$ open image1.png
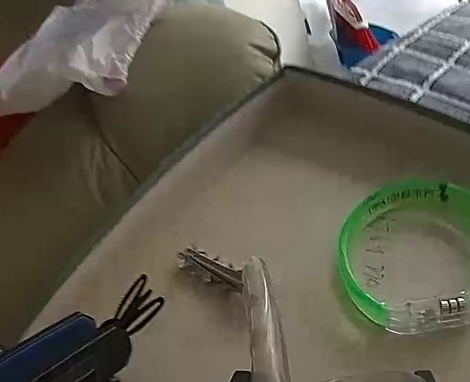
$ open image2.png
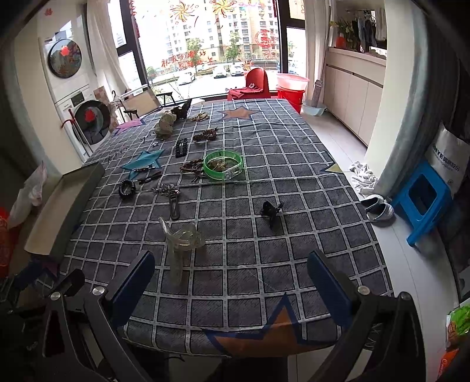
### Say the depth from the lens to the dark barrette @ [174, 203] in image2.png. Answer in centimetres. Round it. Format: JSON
{"result_cm": 30}

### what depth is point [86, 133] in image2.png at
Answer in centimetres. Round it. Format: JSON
{"result_cm": 135}

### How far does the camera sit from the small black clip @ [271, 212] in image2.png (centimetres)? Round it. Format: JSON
{"result_cm": 25}

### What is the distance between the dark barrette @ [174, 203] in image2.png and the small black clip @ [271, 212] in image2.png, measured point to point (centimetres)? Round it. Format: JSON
{"result_cm": 16}

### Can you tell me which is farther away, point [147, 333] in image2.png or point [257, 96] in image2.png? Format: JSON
{"result": "point [257, 96] in image2.png"}

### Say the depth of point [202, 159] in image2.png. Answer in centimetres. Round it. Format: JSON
{"result_cm": 38}

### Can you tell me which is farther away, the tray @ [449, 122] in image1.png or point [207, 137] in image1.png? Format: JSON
{"result": "point [207, 137] in image1.png"}

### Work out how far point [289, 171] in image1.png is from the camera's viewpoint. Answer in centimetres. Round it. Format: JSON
{"result_cm": 24}

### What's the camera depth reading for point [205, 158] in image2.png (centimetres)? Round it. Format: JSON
{"result_cm": 35}

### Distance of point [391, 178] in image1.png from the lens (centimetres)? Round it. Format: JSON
{"result_cm": 21}

